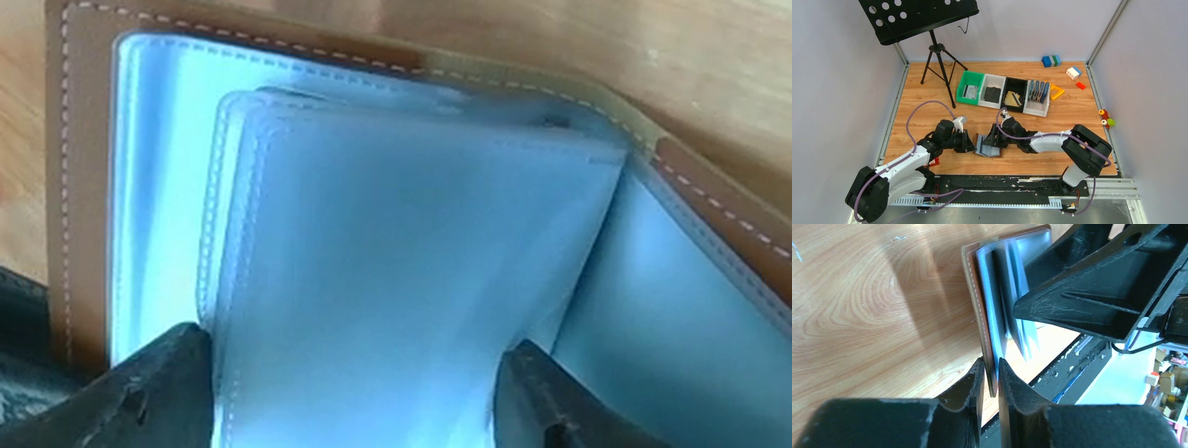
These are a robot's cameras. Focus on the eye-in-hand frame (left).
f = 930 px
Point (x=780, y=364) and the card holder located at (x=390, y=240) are 5.3 cm apart.
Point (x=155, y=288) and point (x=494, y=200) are 6.2 cm apart.
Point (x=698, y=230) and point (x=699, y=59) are 2.5 cm apart.
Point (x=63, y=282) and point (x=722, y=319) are 10.7 cm apart.
